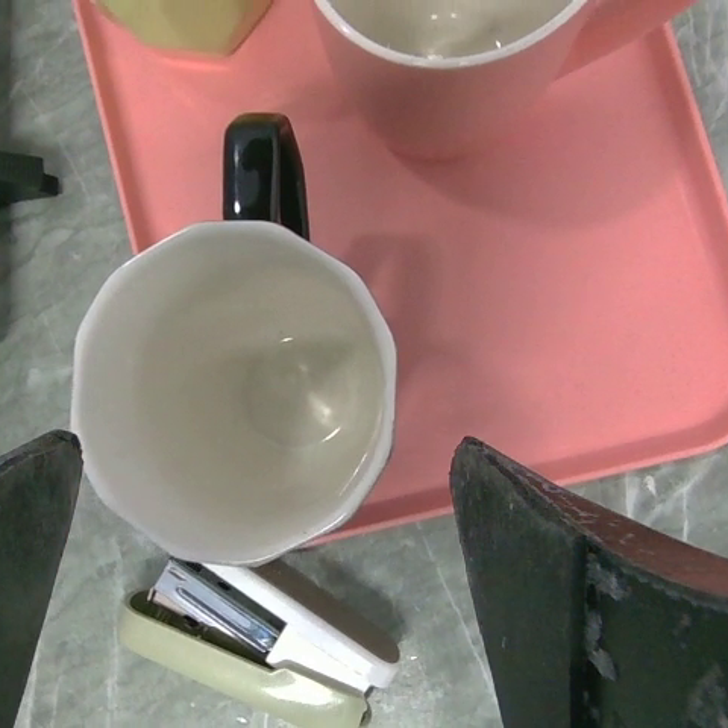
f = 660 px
What's the lateral misalignment of the pink tray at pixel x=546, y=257 relative to the jaws, in centimeters? Number only. Count left as positive.
-10.5
Operator check: the pale pink cup left or right of TCP?
right
Would the pale pink cup remain out ahead of the end effector after it moves 7 cm forward?
yes
Determine the axial distance between the fingertips and the pink tray. (Unit: centimeters) Number only.
11.3
